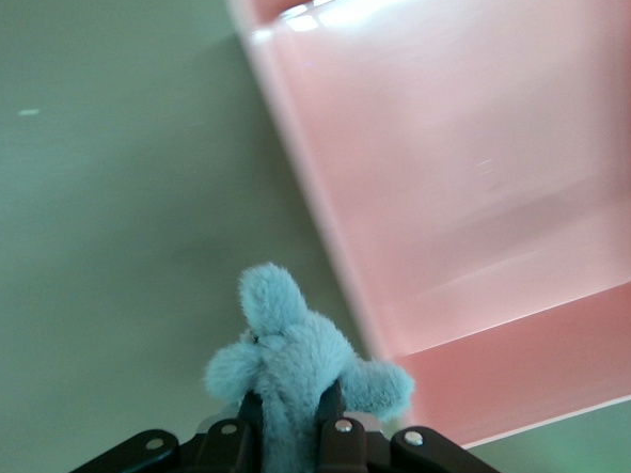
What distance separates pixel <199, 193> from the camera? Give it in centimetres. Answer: 30.8 centimetres
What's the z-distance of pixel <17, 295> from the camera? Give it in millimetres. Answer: 336 millimetres
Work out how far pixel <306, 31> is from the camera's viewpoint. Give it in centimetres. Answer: 26.9 centimetres
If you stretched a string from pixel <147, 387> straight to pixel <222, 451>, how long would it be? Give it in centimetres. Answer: 31.3 centimetres
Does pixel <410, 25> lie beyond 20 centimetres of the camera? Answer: yep
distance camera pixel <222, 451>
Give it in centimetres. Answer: 10.4 centimetres
